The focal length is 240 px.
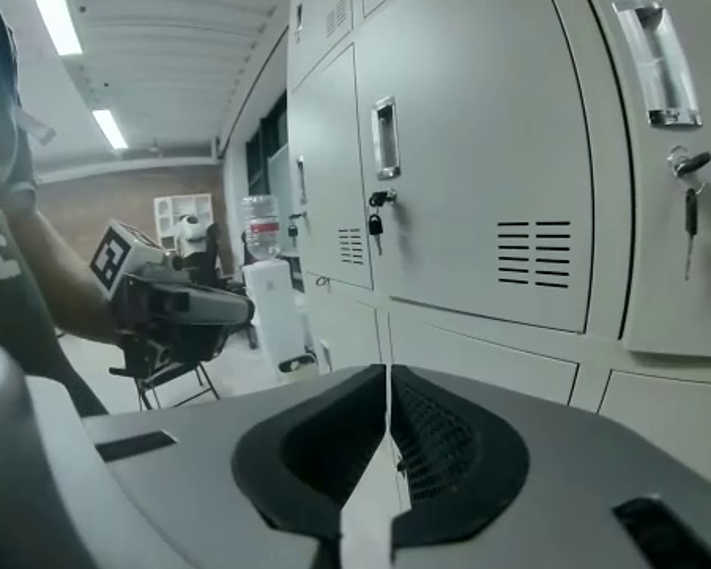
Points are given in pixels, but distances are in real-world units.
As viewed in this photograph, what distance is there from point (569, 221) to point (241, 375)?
2.209 metres

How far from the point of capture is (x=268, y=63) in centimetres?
167.1

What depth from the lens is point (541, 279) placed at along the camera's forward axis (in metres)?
0.176

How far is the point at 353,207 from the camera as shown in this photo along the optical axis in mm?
379

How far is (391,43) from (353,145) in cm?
16.4

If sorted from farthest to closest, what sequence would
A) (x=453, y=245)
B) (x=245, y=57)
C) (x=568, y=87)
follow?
(x=245, y=57) → (x=453, y=245) → (x=568, y=87)

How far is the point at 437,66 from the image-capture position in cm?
18.9

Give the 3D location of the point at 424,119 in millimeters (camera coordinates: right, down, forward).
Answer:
(75, -189, 224)

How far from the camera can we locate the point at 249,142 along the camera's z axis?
3.476 m

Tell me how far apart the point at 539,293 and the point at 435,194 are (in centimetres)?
15.2

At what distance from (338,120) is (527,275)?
384 mm

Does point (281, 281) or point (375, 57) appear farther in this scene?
point (281, 281)

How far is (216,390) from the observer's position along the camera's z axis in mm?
1731

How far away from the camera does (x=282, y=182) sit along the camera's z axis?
261.8cm

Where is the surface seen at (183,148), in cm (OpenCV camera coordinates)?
(-330.3, -235.6, 361.0)

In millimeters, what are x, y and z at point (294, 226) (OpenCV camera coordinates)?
(-144, -131, 537)

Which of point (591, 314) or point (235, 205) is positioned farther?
point (235, 205)

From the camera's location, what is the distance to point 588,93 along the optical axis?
9.3cm

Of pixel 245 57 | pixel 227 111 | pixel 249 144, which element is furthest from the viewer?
pixel 249 144

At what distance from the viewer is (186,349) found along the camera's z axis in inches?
9.83

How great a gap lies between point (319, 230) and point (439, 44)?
39.3cm

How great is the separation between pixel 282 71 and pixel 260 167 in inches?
57.67

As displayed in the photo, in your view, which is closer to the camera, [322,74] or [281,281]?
[322,74]
